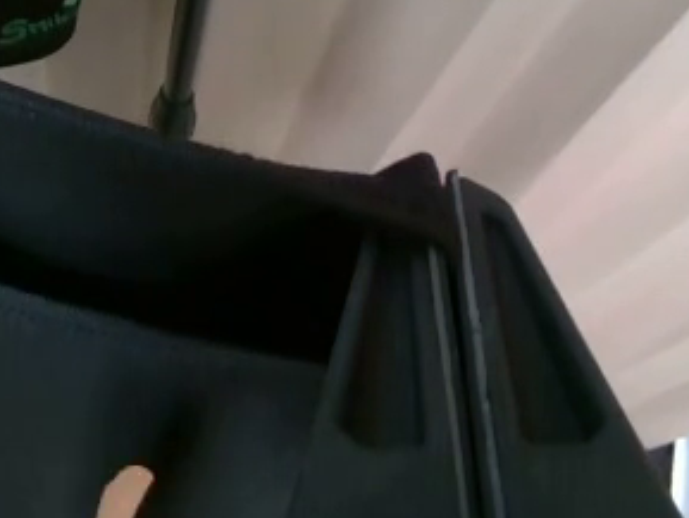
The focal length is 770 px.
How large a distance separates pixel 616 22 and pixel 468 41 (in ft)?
0.50

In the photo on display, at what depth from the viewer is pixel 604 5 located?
2.279 feet

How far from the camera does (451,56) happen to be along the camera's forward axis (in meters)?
0.81

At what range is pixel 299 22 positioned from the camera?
2.781 ft

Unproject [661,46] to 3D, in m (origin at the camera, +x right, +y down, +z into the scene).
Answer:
(0.298, -0.199, 0.702)

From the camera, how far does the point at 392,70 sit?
86.1 centimetres

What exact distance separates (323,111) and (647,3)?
1.400 ft

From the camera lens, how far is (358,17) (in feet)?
2.66

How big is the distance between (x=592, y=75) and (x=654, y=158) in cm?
15.1

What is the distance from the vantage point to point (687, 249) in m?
0.96

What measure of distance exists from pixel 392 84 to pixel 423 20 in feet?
0.37

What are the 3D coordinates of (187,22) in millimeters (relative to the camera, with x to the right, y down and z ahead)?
(-95, -145, 473)

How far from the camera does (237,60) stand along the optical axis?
0.93 m

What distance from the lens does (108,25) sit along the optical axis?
3.142 ft

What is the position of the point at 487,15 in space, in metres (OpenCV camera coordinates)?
(0.142, -0.240, 0.748)

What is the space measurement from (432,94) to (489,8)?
154 millimetres

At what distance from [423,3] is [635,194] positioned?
36.2cm

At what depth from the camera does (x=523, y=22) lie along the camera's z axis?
746mm
